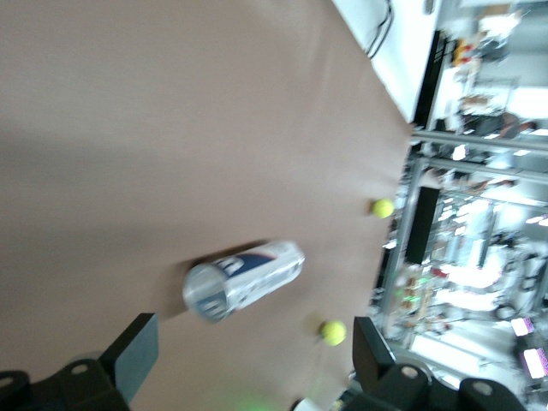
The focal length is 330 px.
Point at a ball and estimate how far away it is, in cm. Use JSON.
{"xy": [331, 330], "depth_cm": 97.3}
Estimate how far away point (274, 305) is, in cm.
68.1
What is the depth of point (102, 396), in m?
0.085
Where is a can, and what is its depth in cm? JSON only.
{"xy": [219, 287], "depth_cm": 41.9}
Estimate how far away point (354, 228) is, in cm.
104.0
